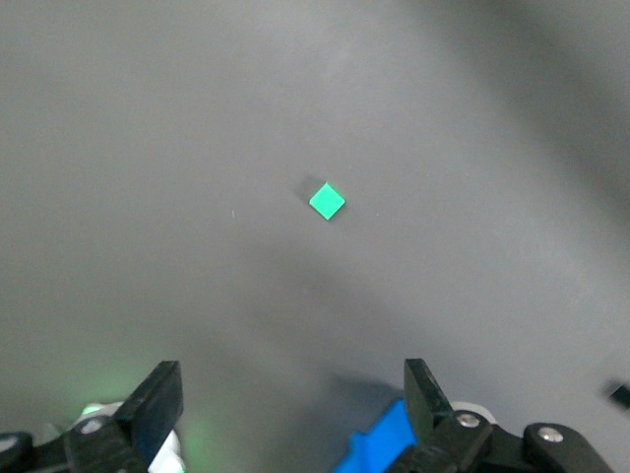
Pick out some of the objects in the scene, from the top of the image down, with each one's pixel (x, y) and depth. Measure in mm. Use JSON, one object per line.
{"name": "green cube", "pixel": [327, 201], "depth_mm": 554}
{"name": "blue plastic object", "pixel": [373, 451], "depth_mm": 603}

